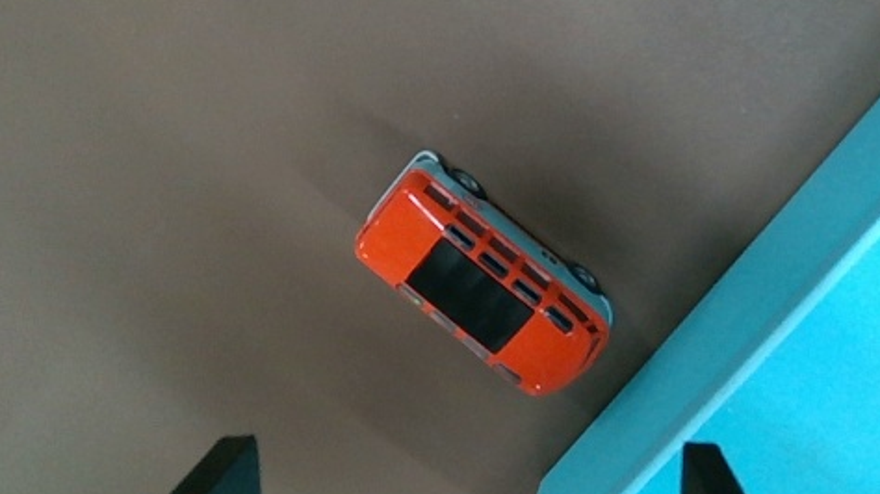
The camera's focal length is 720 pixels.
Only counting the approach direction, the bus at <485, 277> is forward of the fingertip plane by 14 centimeters.
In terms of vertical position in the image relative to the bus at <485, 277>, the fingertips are further down.
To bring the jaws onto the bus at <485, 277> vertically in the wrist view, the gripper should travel 1 centimeter up.
